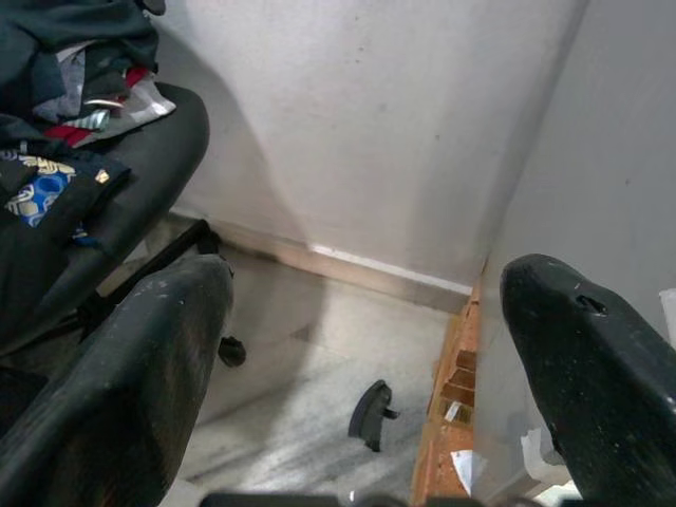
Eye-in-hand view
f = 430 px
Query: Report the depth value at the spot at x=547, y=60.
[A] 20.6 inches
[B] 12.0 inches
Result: A
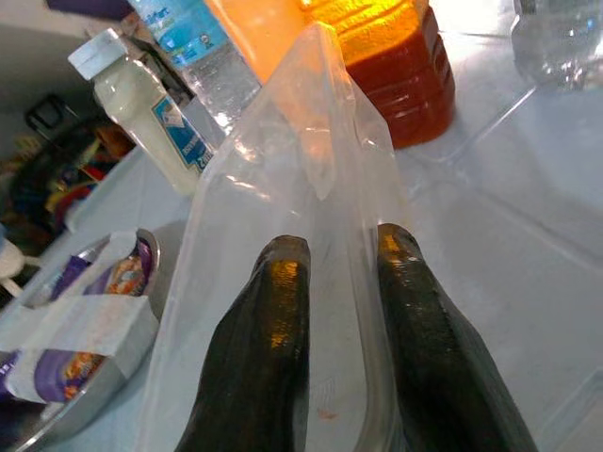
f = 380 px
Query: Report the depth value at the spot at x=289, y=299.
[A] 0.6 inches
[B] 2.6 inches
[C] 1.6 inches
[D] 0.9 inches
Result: B
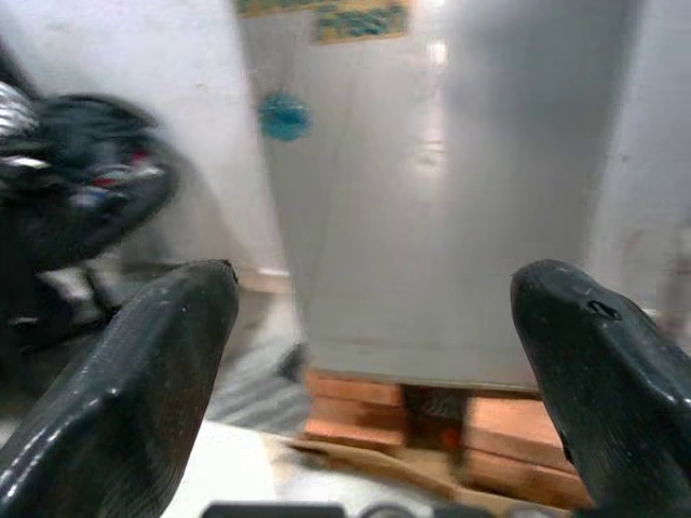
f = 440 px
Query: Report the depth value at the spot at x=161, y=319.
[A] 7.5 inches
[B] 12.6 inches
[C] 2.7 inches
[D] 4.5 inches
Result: C
